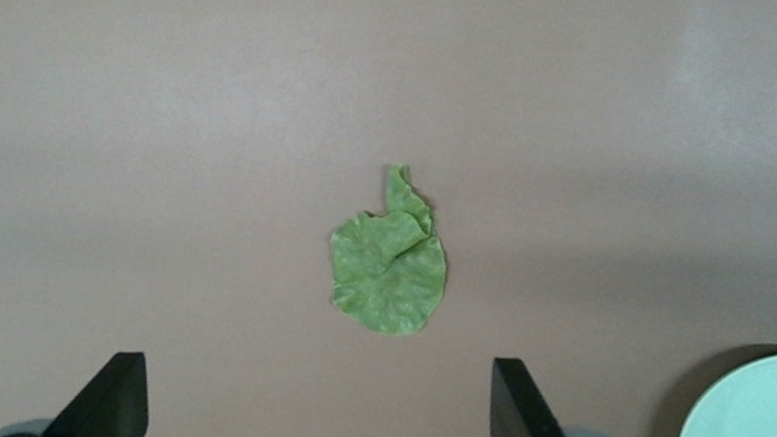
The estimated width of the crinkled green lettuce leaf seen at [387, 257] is 3.9 in.
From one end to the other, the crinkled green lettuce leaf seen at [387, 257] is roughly 5.8 in.
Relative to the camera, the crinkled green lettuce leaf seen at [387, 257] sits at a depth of 20.3 in.
